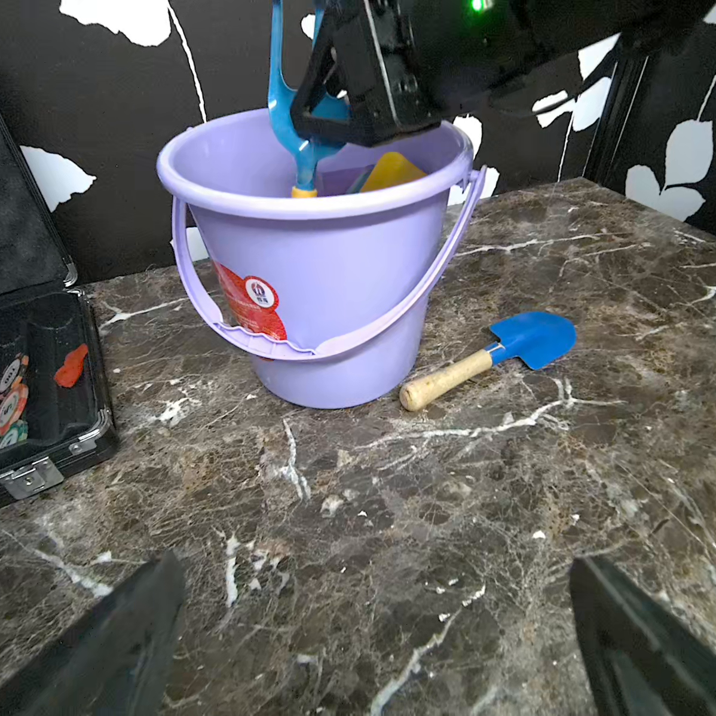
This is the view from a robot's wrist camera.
> Which of the two, the lavender bucket seen at (324, 296) or the light blue rake, is farther from the gripper's fingertips right now?
the light blue rake
> The blue spade won't move. To reach it, does the light blue rake go up or down in the image?
down
> Looking at the picture, would you say the light blue rake is left or right of the blue spade?
left
> Suppose the lavender bucket seen at (324, 296) doesn't move. Would the blue spade have to travel farther from the camera or closer to the camera to reach it?
closer
